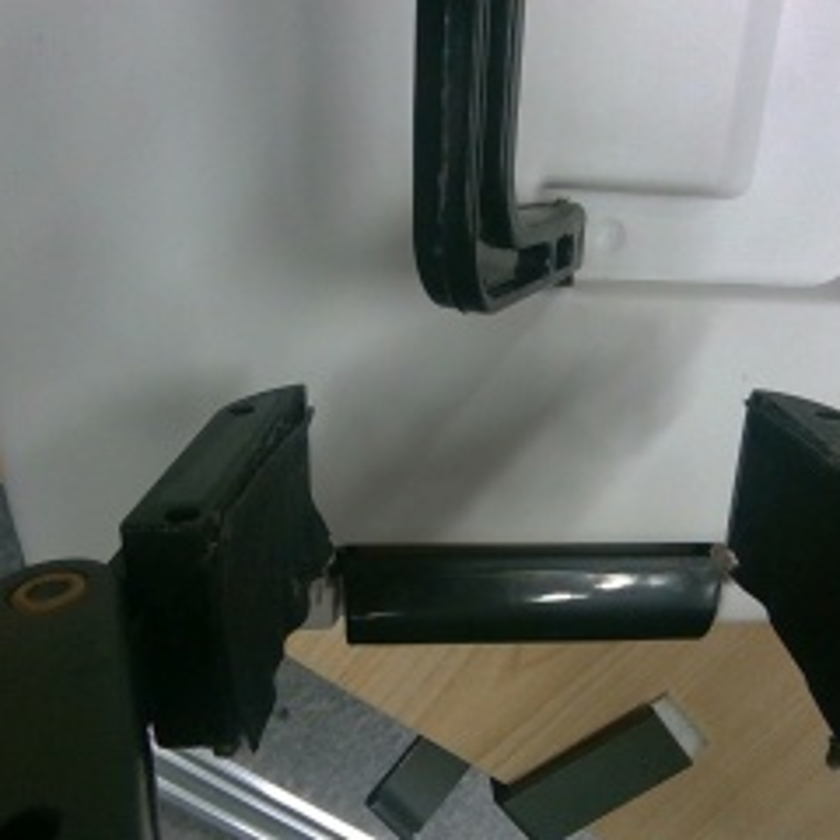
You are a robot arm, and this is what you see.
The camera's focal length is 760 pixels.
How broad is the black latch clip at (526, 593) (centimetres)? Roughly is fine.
About 2 cm

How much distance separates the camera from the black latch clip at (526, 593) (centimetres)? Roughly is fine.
About 13 cm

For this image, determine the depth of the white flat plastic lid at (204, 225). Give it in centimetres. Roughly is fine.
About 11 cm

